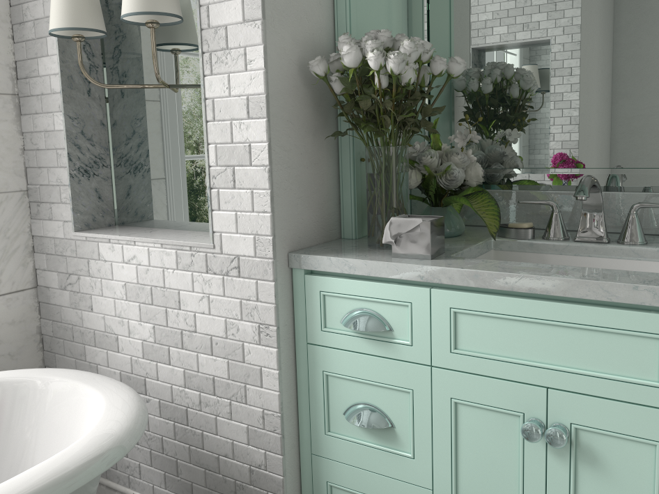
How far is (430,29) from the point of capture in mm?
2233

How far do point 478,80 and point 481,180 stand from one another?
41cm

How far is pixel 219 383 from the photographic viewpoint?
1987mm

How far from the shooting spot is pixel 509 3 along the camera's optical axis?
6.77 ft

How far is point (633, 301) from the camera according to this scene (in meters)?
1.33

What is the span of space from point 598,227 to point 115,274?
5.27 ft

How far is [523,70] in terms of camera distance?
2.07 metres

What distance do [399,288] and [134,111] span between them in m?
1.26

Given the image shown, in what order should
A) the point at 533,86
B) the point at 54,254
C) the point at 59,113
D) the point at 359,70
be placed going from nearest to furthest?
the point at 359,70 → the point at 533,86 → the point at 59,113 → the point at 54,254

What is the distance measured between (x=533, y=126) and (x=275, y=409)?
4.14ft

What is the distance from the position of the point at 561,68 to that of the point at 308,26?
33.5 inches

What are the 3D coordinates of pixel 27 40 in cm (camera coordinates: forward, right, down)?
(228, -112, -77)

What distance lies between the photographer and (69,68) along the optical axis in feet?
7.26

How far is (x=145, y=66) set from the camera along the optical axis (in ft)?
7.25

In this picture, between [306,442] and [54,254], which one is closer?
[306,442]

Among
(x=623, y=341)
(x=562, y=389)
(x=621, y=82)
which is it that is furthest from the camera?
(x=621, y=82)

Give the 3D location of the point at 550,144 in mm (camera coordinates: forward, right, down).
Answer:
(2068, 749, -347)

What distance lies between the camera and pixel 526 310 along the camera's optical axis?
4.84ft

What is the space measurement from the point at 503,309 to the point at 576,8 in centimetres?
109

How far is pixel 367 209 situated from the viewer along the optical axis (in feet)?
6.11

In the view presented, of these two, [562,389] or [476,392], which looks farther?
[476,392]

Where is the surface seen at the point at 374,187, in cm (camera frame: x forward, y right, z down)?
(181, 13, -18)

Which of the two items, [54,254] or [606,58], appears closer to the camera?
[606,58]
